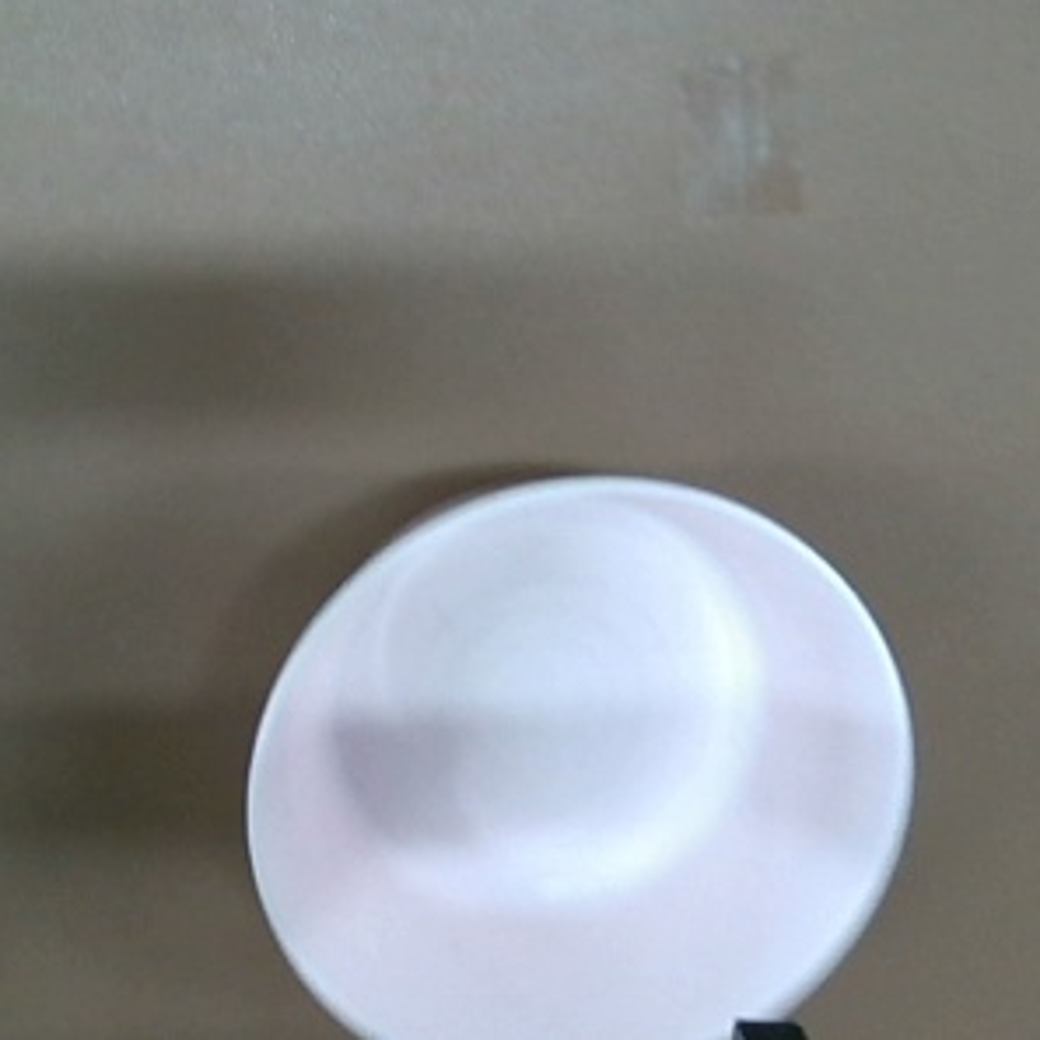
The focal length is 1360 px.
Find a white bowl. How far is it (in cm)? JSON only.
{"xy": [576, 789], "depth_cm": 28.3}
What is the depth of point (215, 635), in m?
0.267
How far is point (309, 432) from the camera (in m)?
0.258
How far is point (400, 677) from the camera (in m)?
0.272
